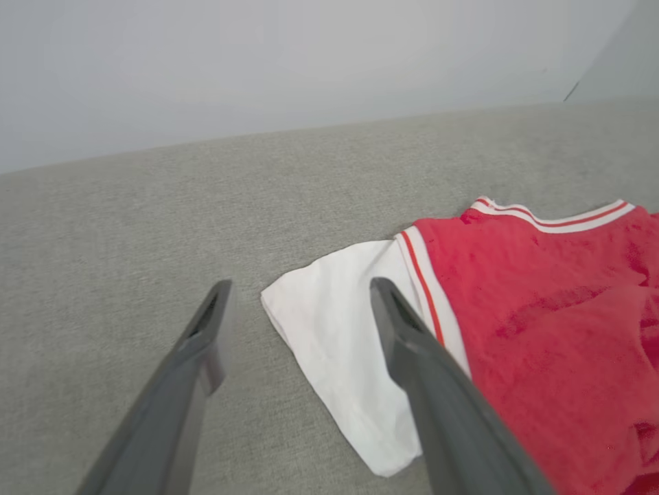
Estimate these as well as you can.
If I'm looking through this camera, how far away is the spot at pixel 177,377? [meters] I'd estimate 0.068 meters.
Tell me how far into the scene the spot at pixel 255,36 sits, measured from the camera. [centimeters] Somewhere near 36.4 centimeters.
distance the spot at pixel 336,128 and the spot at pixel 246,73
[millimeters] roughly 143 millimeters
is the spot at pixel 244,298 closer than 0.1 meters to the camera No
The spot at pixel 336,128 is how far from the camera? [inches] 14.1 inches, roughly.
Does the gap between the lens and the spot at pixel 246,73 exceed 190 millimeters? Yes
